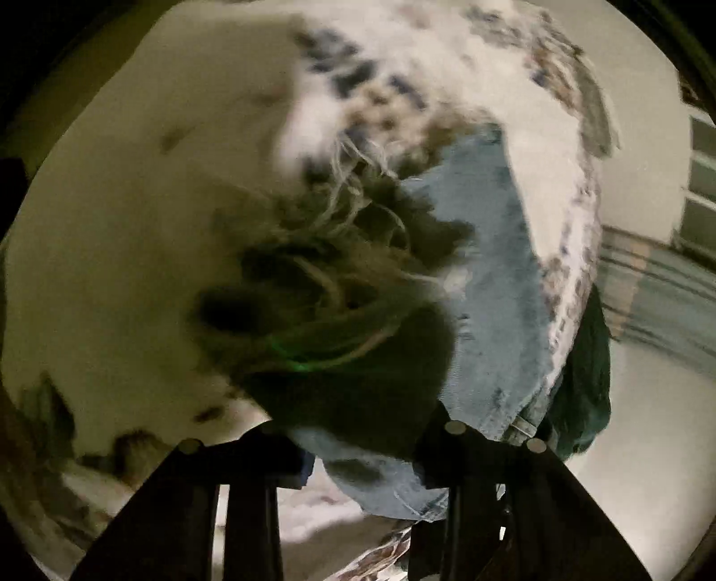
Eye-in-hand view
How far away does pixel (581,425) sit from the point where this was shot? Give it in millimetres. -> 823 millimetres.
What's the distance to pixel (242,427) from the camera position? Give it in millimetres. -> 137 millimetres.
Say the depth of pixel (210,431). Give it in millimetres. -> 125 millimetres.
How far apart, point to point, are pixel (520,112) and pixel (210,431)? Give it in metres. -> 0.411 metres.
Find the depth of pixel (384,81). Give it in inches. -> 4.9 inches.
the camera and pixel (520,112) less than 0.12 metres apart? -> No.
